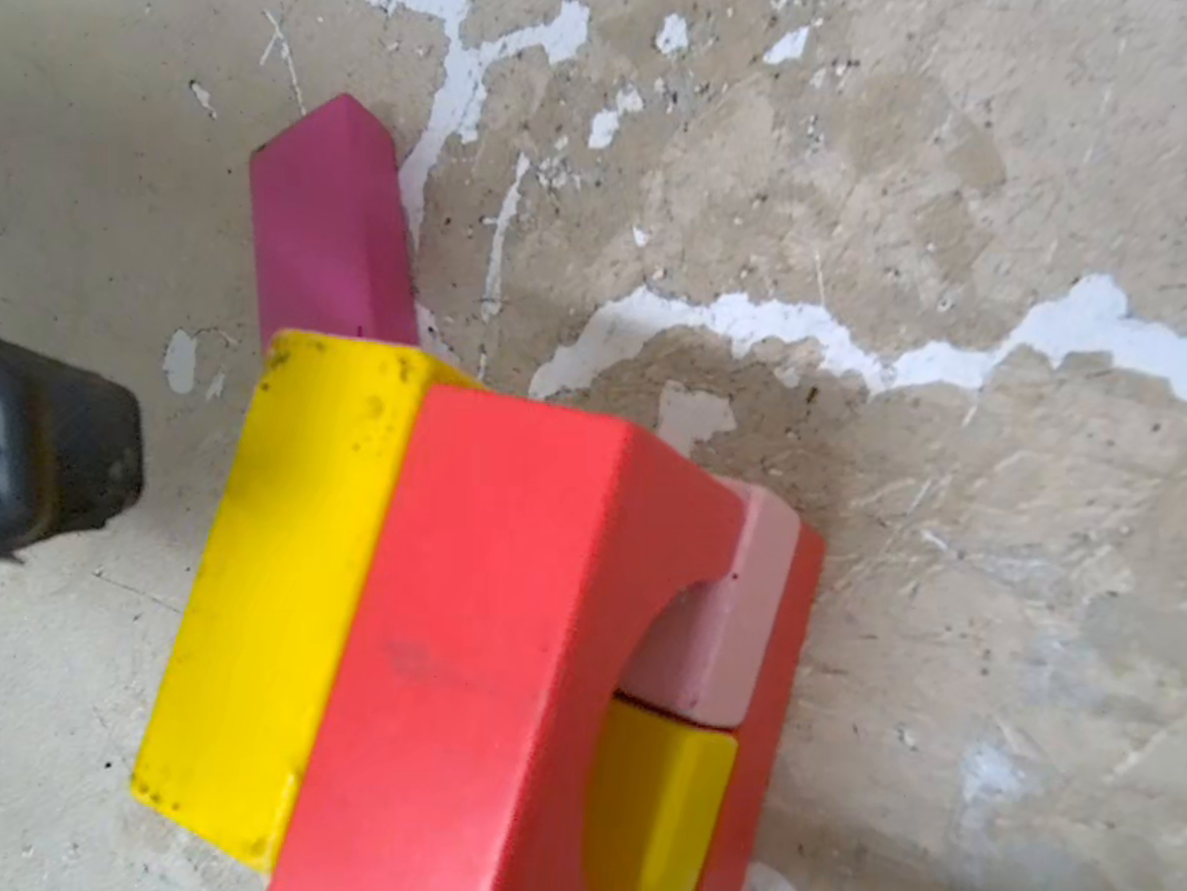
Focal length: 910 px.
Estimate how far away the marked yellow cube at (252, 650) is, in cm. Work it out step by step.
True size ≈ 5.8 cm
Opposite edges: (181, 826), (378, 344)
Apparent size = √((378 − 181)² + (826 − 344)²) = 521 px
Depth = focal length × true size / apparent size = 910 × 5.8 / 521 = 10.1 cm
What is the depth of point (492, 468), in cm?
9.6
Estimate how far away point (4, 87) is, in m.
0.285
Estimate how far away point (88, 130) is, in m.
0.260
